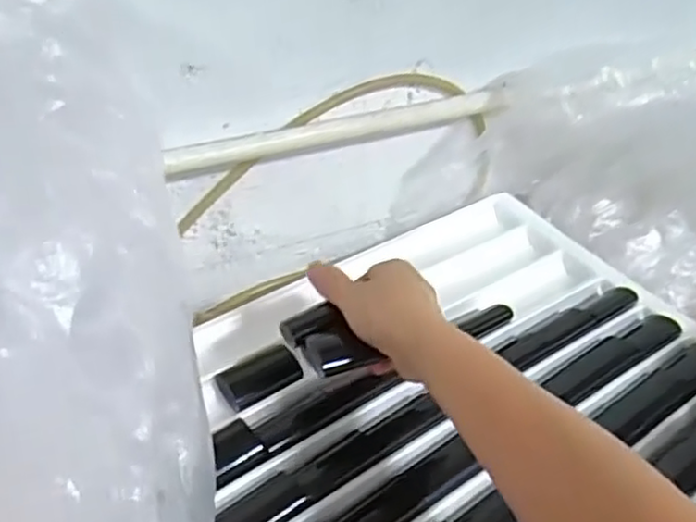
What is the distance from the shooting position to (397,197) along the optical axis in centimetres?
69.1

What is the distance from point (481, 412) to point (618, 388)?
0.788 ft

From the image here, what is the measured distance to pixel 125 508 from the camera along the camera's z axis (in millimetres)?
282

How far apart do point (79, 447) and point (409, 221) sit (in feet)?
1.542

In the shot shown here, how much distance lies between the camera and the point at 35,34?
29.3 cm

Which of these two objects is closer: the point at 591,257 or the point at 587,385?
the point at 587,385

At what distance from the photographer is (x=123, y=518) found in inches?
11.10

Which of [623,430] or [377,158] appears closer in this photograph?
[623,430]

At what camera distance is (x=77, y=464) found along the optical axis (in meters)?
0.275

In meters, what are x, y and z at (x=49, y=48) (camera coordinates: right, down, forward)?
(-0.124, -0.088, 0.290)

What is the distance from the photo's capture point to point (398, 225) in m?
0.700

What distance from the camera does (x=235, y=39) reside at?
54.6 cm

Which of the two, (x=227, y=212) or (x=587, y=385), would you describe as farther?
(x=227, y=212)

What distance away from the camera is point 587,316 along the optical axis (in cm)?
57.4

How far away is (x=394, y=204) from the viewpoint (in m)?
0.693

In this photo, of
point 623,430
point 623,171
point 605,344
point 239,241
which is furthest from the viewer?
point 623,171

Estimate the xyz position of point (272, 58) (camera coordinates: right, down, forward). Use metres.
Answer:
(-0.061, -0.163, 0.564)

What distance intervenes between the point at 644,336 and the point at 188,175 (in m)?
0.398

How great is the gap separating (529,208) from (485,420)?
1.375 feet

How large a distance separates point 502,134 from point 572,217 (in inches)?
4.38

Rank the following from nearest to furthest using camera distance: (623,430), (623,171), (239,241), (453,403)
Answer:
(453,403), (623,430), (239,241), (623,171)

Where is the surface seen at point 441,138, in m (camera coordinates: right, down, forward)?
(0.089, -0.116, 0.665)

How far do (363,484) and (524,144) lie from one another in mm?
394
